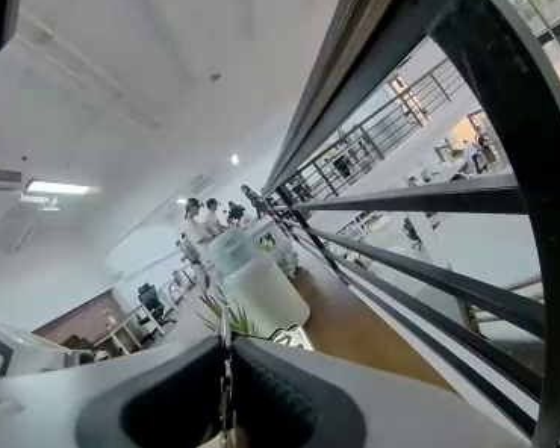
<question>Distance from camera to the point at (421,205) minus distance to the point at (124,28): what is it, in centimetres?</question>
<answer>around -144 cm</answer>
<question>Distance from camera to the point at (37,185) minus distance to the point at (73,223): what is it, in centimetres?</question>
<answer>around -189 cm</answer>
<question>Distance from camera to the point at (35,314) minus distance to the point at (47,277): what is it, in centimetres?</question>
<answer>around -50 cm</answer>
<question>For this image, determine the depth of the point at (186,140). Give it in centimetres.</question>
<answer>around 384 cm</answer>
